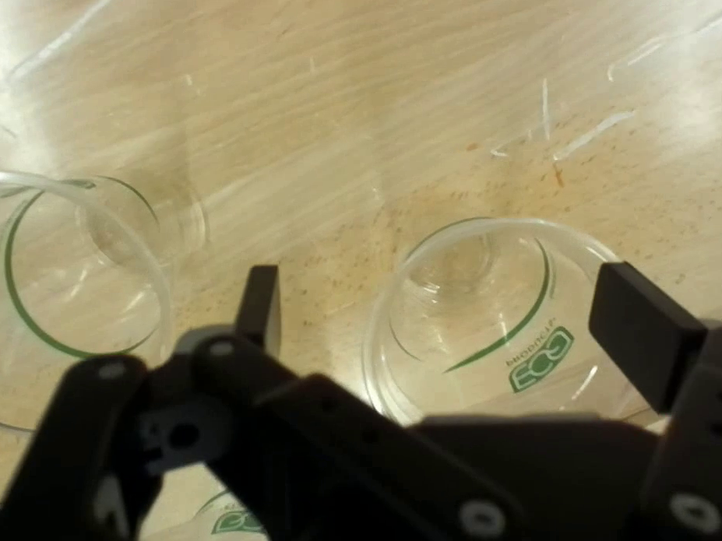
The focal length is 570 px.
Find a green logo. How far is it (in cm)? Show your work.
Pixel: (539, 365)
Edge pixels: (512, 389), (570, 333)
Size in the image = √((570 - 512)² + (389 - 333)²) = 81 px
True size ≈ 4.5 cm
Depth = focal length × true size / size in the image = 570 × 4.5 / 81 = 31.7 cm
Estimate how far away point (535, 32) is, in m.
0.268
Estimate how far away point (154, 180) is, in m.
0.291
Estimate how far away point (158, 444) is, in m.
0.111
